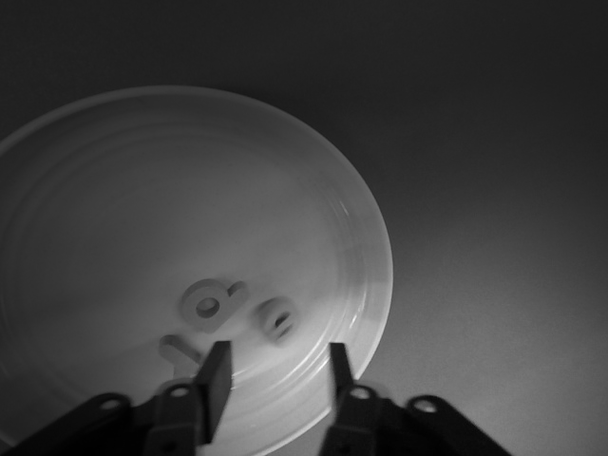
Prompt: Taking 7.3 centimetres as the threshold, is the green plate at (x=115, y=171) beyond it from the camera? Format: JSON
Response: {"estimate": true}

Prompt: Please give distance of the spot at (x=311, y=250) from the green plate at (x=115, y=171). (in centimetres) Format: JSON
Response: {"estimate_cm": 9.9}

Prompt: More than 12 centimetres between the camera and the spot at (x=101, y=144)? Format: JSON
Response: {"estimate": true}

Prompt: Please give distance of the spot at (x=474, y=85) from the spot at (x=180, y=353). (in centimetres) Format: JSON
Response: {"estimate_cm": 21.1}

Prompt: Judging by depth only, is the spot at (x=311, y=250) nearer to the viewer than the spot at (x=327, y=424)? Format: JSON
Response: {"estimate": true}

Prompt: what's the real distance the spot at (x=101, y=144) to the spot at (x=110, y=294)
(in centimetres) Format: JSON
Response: {"estimate_cm": 7.2}

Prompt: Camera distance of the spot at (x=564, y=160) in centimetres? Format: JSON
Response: {"estimate_cm": 22.8}

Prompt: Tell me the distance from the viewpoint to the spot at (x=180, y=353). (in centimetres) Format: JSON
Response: {"estimate_cm": 18.9}

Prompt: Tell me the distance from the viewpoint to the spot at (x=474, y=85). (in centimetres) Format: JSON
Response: {"estimate_cm": 19.7}

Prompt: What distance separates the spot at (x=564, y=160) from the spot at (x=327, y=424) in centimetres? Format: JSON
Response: {"estimate_cm": 23.0}

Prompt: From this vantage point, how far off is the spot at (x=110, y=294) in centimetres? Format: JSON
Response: {"estimate_cm": 17.5}

